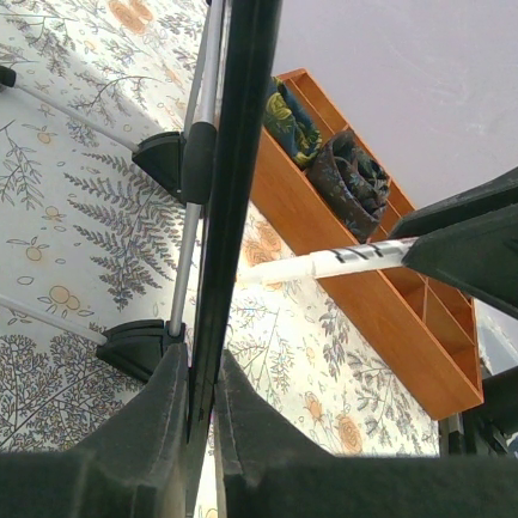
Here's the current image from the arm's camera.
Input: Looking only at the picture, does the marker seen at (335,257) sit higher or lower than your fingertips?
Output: In the picture, the marker seen at (335,257) appears higher than the fingertips.
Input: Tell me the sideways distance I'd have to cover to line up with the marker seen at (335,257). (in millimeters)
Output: The lateral move that lines the hand up with the marker seen at (335,257) is 49 mm right.
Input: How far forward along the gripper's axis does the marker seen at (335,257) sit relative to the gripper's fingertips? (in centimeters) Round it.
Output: Ignoring sideways offset, the marker seen at (335,257) is ahead of the fingertips along the gripper's axis by 6 cm.
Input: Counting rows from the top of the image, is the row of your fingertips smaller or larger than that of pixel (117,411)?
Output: The row number is smaller for the fingertips.
